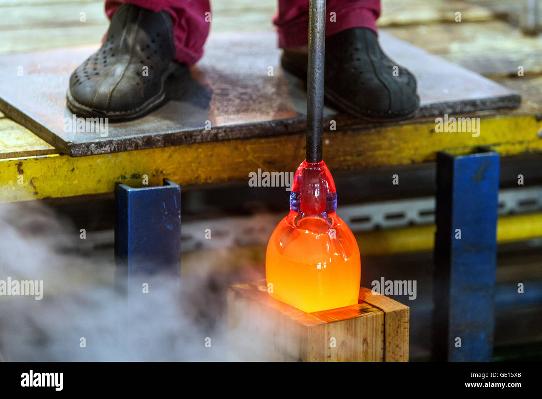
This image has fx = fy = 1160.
the molten glass depth = 139cm.
the wooden shaping block @ column 319, row 329 vs the molten glass bigger = The wooden shaping block.
the blue metal post @ column 465, row 256 aperture needed = 9cm.
estimated width of the molten glass = 11cm.
